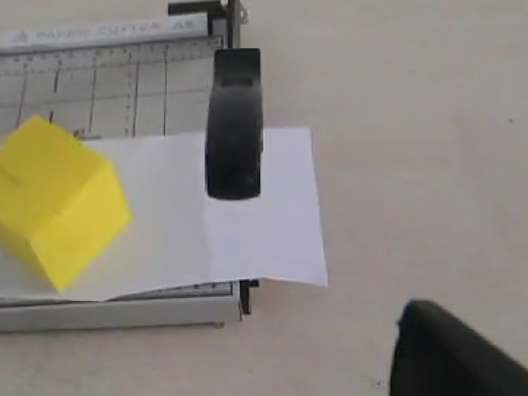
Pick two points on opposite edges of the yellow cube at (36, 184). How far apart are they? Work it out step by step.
True span ~ 8.0 cm
Edge pixels: (0, 148), (101, 249)
Span in the image = sqrt((101 - 0)**2 + (249 - 148)**2) = 143 px
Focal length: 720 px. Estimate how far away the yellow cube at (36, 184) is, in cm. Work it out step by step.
Depth = focal length * true span / span in the image = 720 * 8.0 / 143 = 40.3 cm
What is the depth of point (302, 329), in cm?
41.6
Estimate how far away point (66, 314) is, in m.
0.409
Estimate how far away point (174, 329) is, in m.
0.425
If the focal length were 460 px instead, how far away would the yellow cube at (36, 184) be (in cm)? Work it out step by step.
Depth = focal length * true span / span in the image = 460 * 8.0 / 143 = 25.7 cm
